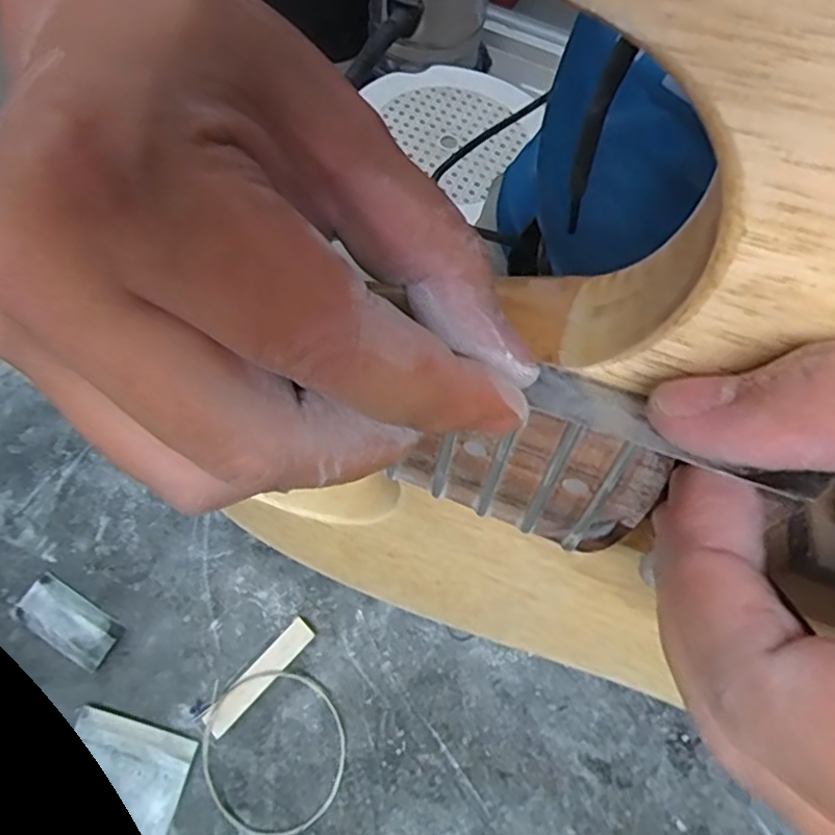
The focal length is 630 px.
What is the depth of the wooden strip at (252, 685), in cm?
25.7
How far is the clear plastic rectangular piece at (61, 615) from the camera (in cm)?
26.8
